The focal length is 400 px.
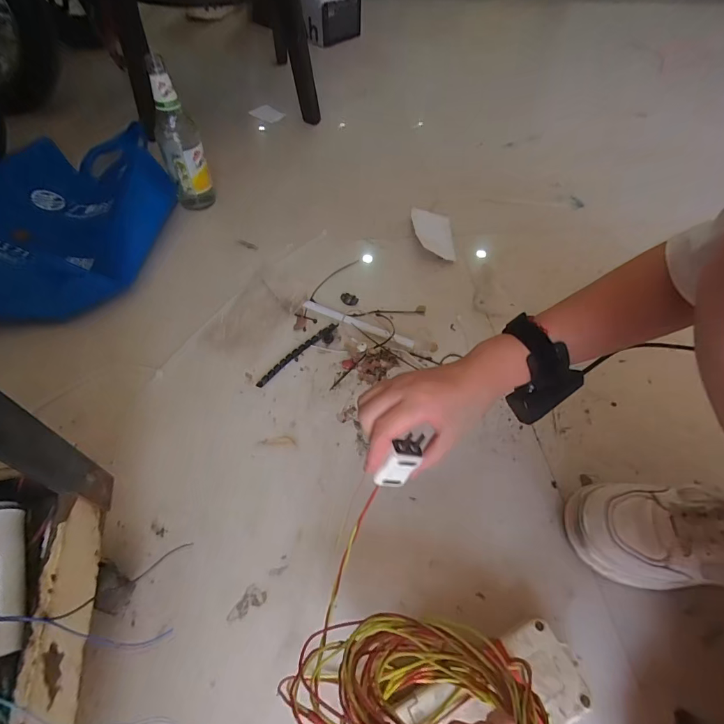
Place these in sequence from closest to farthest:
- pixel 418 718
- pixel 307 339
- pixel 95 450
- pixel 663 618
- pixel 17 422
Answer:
pixel 17 422
pixel 418 718
pixel 663 618
pixel 95 450
pixel 307 339

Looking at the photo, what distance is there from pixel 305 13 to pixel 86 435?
48.35 inches

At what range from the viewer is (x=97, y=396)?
52.9 centimetres

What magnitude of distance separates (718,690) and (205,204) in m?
0.975

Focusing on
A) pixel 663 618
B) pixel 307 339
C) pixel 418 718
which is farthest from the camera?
pixel 307 339

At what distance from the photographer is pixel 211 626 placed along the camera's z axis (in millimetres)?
395

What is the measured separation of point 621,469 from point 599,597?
16.1 cm

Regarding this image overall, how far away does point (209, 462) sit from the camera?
48.8 cm

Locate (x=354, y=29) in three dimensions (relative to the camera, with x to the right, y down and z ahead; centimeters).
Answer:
(-2.3, -102.7, 123.9)

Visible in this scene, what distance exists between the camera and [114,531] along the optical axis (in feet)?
1.438

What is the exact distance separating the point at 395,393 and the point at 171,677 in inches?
13.14

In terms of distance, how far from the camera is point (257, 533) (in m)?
0.442

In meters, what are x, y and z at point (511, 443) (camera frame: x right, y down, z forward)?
(0.196, 0.107, 0.526)

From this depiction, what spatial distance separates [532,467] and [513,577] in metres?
0.133

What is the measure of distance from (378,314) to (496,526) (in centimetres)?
33.9

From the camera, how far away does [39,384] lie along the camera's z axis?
520mm

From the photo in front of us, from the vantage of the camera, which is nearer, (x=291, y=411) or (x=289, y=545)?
(x=289, y=545)

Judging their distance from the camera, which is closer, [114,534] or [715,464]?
[114,534]

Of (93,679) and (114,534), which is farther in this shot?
(114,534)

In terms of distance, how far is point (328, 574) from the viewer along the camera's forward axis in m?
0.424

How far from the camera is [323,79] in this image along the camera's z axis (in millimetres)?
1157

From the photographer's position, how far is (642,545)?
1.304 ft

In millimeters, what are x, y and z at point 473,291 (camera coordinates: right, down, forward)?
(183, -117, 661)
